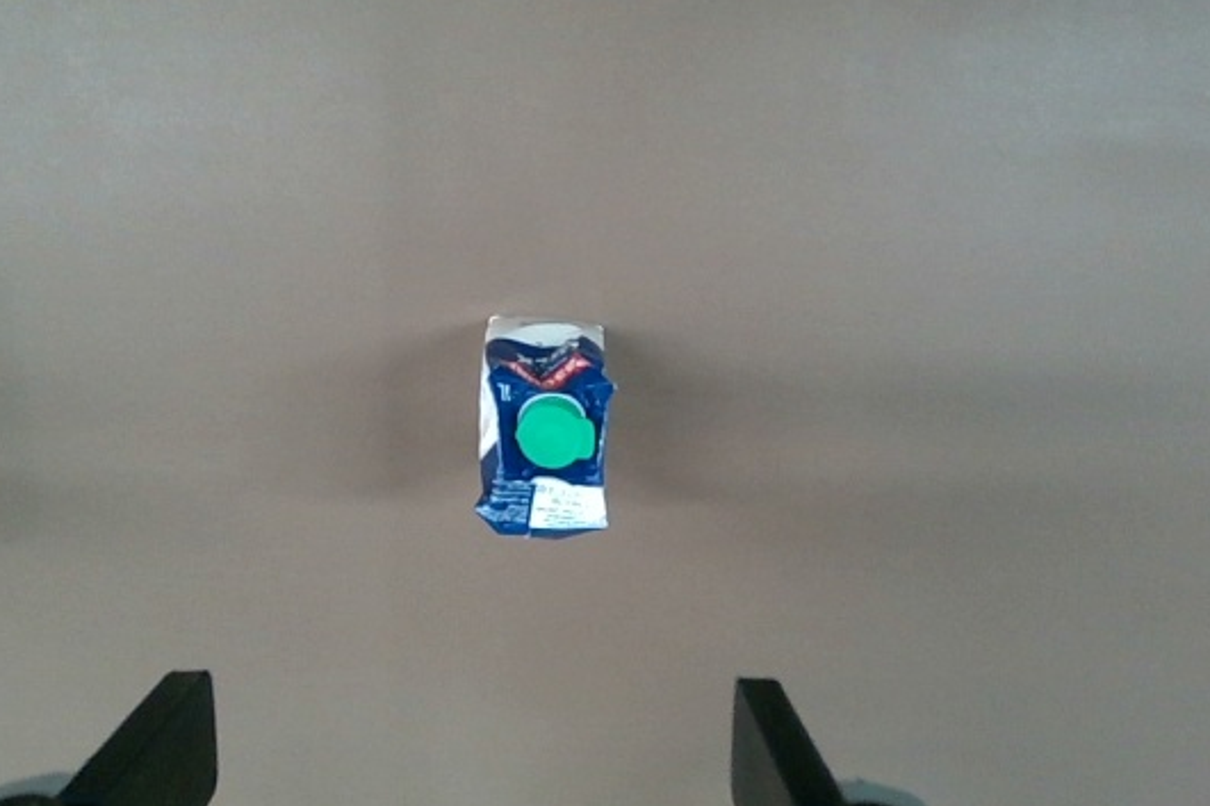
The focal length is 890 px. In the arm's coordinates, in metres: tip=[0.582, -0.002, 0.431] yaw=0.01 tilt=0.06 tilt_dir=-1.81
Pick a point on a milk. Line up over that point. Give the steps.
Milk: at (541, 426)
Where the gripper would land: (520, 417)
Error right in the image ≈ 0.009 m
Error up in the image ≈ -0.004 m
Image right, in the arm's axes = (cos(yaw), sin(yaw)) = (cos(0.01), sin(0.01)) = (1.000, 0.010)
Image up, in the arm's axes = (-sin(yaw), cos(yaw)) = (-0.010, 1.000)
Move = error right · image right + error up · image up = 0.009 · (1.000, 0.010) + (-0.004) · (-0.010, 1.000) = (0.009, -0.004) m
New position = tip + move = (0.582, -0.002) + (0.009, -0.004) = (0.591, -0.006) m
Length of the move = √(0.009² + (-0.004)²) = 0.010 m
Lined up before the move (within 0.02 m)? 0.010 < 0.02, so yes
